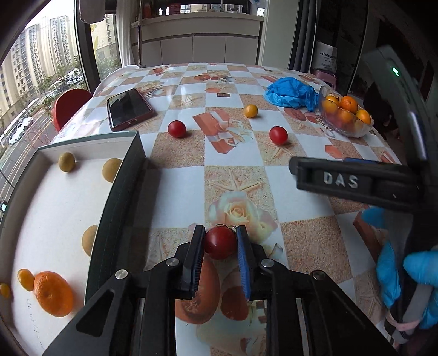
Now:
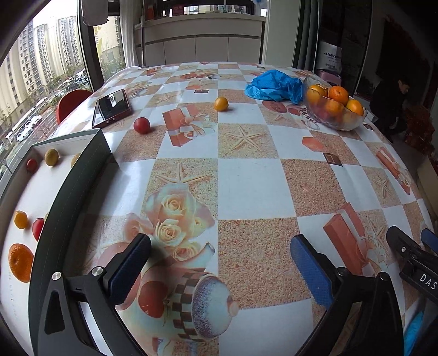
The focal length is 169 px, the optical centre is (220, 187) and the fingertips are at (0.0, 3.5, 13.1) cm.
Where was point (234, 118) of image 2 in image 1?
[266, 126]
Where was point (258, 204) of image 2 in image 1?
[306, 206]
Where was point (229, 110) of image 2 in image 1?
[258, 117]
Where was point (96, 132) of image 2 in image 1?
[133, 134]
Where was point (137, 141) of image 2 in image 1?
[174, 146]
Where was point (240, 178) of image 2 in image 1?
[288, 184]
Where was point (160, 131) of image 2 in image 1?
[198, 136]
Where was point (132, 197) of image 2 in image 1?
[191, 206]
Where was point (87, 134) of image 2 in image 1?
[115, 136]
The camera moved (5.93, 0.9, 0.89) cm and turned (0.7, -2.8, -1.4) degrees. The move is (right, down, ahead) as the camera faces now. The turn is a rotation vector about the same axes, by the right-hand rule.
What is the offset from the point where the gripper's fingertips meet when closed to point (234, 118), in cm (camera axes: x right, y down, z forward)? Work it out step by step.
Same point in image 1: (266, 126)
Lens distortion: small
With the camera's turn undone = (266, 126) rotated by (-0.7, 2.8, 1.4) degrees = (276, 129)
Parallax in x = 276 - 234 = 42 px
Pixels from centre = 276 - 220 = 56 px
Depth = (focal length × move right - pixels from centre × move ahead) / parallax = (169 × 5.93 - 56 × 0.89) / 42 = (1002.17 - 49.84) / 42 = 952.33 / 42 = 22.7 cm
Right of the camera ≈ 2.0 cm
Down from the camera ≈ -9.8 cm
From the fingertips = (right, down, depth) - fingertips = (2.0, -9.8, 22.7) - (0.0, 3.5, 13.1) = (2.0, -13.3, 9.6) cm
Between the fingers? no
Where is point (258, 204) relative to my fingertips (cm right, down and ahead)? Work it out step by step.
Same point in image 1: (306, 206)
Lens distortion: too large to triangulate
Estimated depth ≈ 13.6 cm
Right of the camera = (x - centre x) × depth / focal length = (258 - 220) × 13.6 / 169 = 3.1 cm
Down from the camera = (y - centre y) × depth / focal length = (204 - 187) × 13.6 / 169 = 1.4 cm
From the fingertips = (right, down, depth) - fingertips = (3.1, 1.4, 13.6) - (0.0, 3.5, 13.1) = (3.1, -2.1, 0.5) cm
Between the fingers? no
